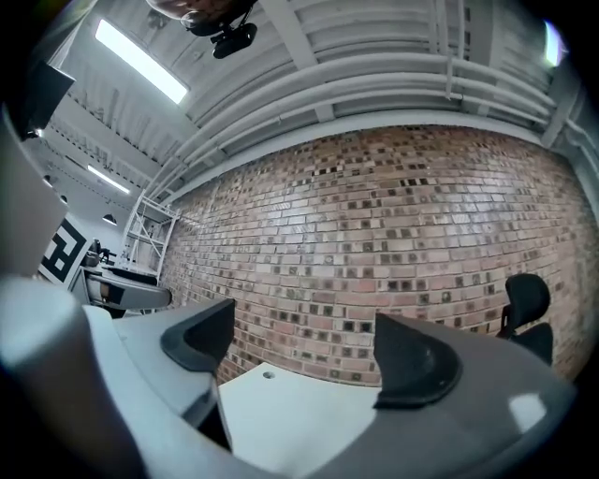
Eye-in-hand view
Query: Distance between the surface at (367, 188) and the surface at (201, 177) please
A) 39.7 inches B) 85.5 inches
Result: B) 85.5 inches
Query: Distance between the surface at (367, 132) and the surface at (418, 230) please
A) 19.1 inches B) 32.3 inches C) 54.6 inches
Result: B) 32.3 inches
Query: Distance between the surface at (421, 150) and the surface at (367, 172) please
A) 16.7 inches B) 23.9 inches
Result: A) 16.7 inches
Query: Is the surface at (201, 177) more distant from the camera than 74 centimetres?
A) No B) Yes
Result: B) Yes
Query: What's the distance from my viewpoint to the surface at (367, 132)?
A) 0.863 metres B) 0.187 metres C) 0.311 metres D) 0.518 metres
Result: A) 0.863 metres
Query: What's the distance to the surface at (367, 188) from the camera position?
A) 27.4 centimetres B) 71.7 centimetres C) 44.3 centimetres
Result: B) 71.7 centimetres
